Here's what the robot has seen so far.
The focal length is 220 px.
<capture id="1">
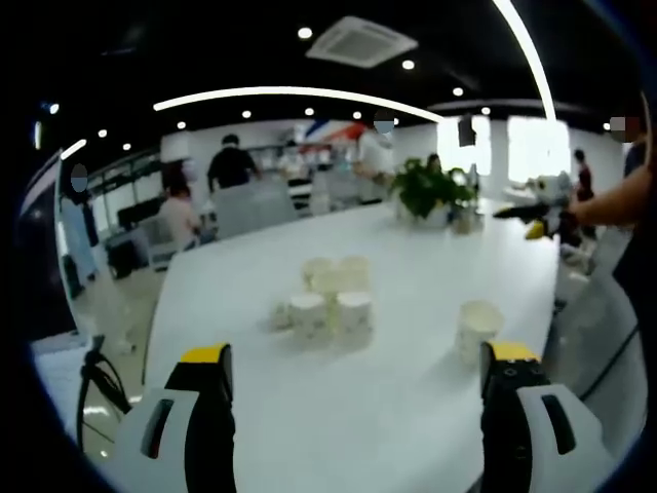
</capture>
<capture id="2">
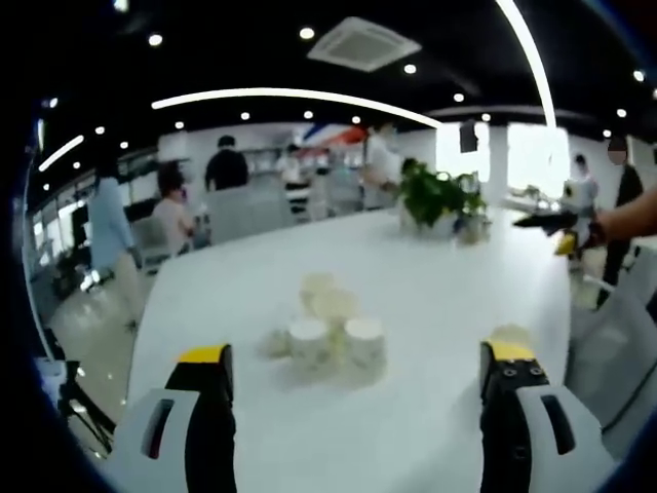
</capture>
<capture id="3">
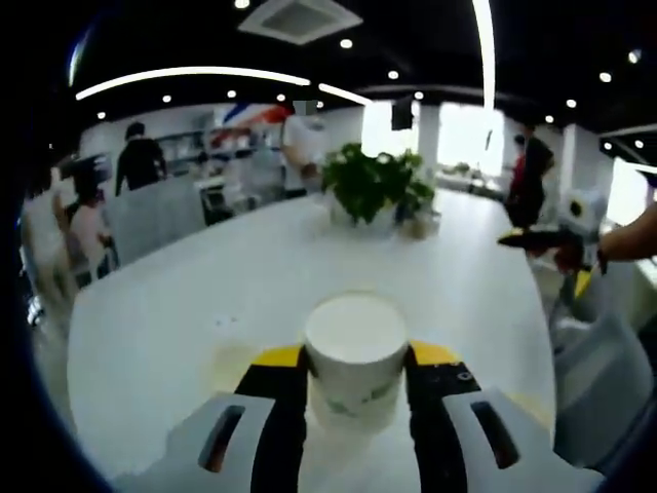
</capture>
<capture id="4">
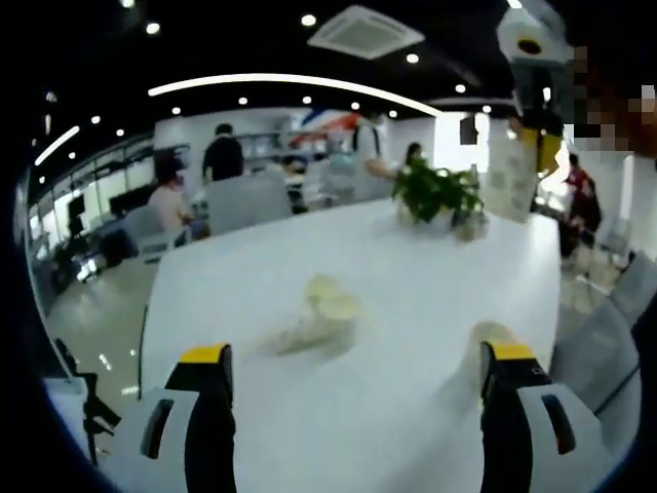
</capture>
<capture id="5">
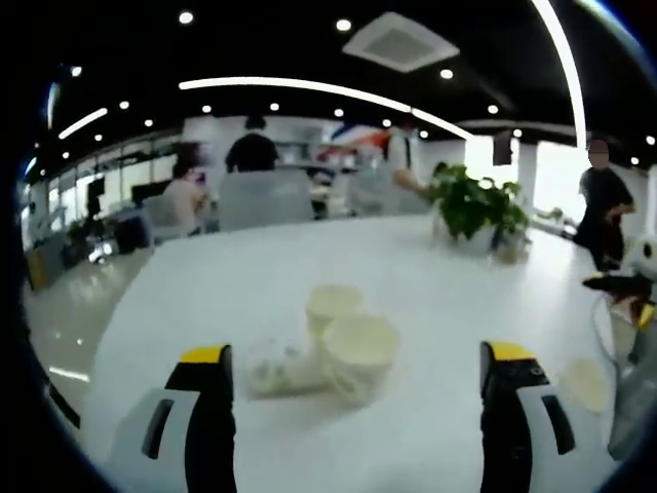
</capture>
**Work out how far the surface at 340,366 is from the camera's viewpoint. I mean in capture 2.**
28.9 centimetres

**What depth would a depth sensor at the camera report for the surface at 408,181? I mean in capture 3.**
65.1 centimetres

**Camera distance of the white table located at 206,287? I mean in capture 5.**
40.0 centimetres

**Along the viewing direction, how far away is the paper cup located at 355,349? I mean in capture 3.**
8.6 centimetres

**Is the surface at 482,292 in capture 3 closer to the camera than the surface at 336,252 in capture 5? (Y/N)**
Y

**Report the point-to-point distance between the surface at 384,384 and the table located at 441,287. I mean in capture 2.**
30.0 centimetres

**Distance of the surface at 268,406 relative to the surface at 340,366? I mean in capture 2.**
12.1 centimetres

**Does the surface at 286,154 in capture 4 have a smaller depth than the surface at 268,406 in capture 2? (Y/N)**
N

